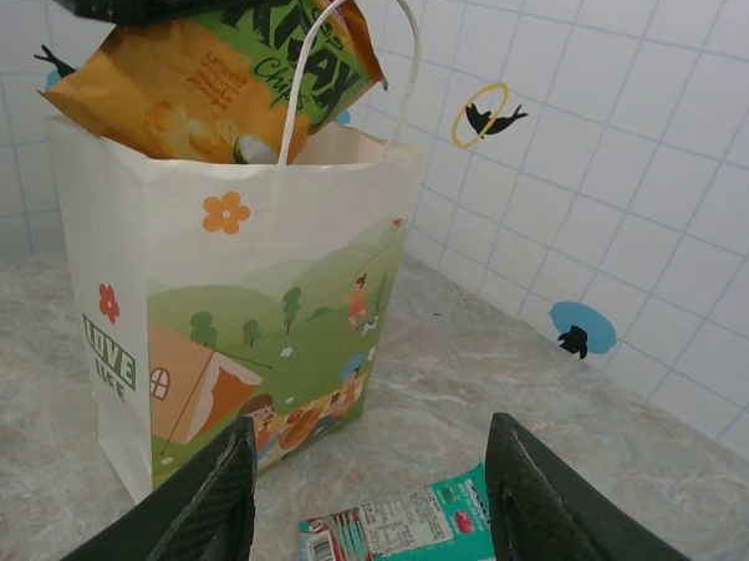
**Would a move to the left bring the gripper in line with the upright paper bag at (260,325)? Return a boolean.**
true

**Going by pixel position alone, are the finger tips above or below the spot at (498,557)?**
above

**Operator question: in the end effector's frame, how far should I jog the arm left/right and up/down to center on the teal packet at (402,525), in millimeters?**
right 24 millimeters and down 247 millimeters

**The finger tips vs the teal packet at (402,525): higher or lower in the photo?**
higher

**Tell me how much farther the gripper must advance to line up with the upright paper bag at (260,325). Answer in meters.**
roughly 0.188 meters

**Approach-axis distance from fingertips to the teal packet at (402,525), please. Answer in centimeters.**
roughly 15.9 centimeters

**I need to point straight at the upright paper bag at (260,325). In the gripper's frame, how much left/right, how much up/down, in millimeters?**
left 69 millimeters and down 96 millimeters

